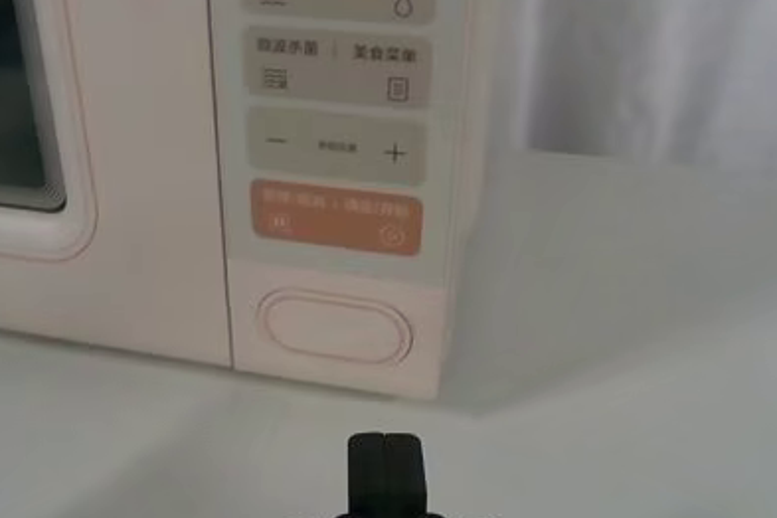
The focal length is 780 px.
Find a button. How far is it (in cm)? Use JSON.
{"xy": [309, 323], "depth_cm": 28.6}
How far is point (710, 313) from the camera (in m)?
0.365
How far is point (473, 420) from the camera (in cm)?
30.2
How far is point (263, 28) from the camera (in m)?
0.237
